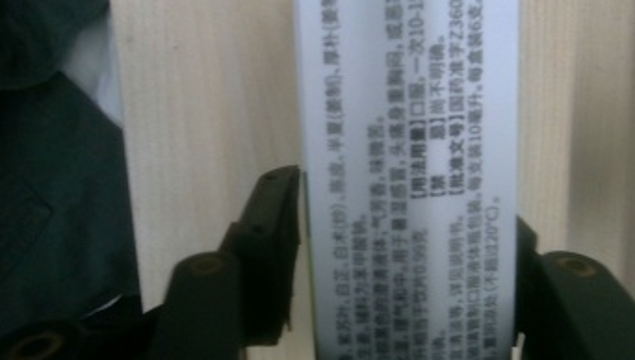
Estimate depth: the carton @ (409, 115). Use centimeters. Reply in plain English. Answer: Looking through the camera, the carton @ (409, 115) is about 7.2 cm away.
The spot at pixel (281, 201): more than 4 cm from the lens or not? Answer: yes
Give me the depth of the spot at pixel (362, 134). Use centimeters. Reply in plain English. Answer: The camera is separated from the spot at pixel (362, 134) by 7.1 cm.
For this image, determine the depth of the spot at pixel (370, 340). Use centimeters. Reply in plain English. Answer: Looking through the camera, the spot at pixel (370, 340) is about 7.9 cm away.
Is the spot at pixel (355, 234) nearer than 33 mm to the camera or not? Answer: no
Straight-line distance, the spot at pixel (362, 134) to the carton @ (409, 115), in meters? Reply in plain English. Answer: A string stretched from the spot at pixel (362, 134) to the carton @ (409, 115) would measure 0.009 m.
